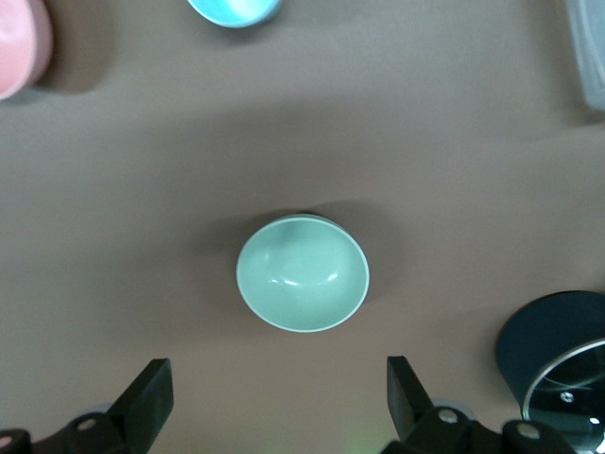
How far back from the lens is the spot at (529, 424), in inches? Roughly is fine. 4
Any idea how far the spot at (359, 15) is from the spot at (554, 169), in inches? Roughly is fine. 10
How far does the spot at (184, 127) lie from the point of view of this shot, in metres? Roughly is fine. 0.37
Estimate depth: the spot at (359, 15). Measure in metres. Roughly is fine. 0.32
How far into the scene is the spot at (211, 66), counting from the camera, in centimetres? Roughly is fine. 34
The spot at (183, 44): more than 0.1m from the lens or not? Yes.
